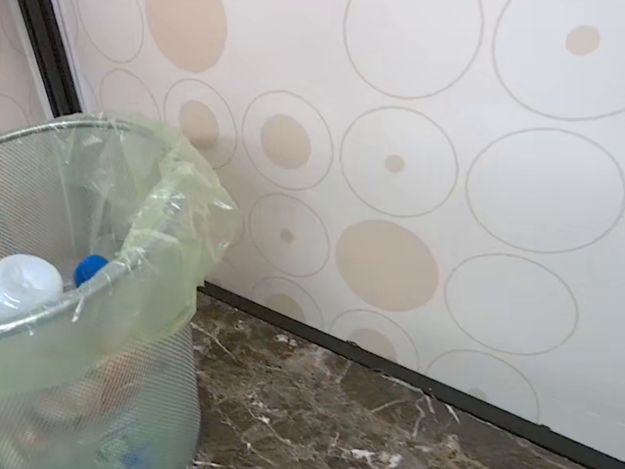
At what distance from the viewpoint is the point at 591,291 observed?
51.9 centimetres

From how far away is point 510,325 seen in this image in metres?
0.57

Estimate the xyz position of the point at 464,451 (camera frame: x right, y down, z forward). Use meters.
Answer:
(0.131, 0.189, 0.548)

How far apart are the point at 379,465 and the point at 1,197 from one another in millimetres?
433

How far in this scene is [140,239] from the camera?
32.0 cm

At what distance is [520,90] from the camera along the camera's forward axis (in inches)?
18.15

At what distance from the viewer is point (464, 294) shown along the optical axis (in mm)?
575

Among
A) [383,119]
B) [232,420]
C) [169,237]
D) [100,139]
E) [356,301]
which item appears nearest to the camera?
[169,237]

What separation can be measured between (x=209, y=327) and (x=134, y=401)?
253mm

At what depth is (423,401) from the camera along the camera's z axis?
1.936ft

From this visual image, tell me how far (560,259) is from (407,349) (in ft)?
0.61

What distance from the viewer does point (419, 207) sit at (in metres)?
0.55

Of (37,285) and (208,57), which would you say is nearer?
(37,285)

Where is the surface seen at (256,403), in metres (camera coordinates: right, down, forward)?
(-0.061, 0.169, 0.574)

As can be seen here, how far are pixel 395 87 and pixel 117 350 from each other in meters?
0.31

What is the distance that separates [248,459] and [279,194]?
26.7cm

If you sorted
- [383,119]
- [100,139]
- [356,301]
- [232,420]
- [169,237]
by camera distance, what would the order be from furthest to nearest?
[356,301] → [232,420] → [383,119] → [100,139] → [169,237]

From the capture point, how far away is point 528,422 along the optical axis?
23.47 inches

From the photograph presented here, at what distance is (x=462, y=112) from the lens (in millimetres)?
487

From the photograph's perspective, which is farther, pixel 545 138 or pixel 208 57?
pixel 208 57

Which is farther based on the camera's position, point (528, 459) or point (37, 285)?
point (528, 459)

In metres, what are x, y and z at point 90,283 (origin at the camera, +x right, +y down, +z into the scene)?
(-0.128, 0.026, 0.290)

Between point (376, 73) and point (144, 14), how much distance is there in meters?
0.26
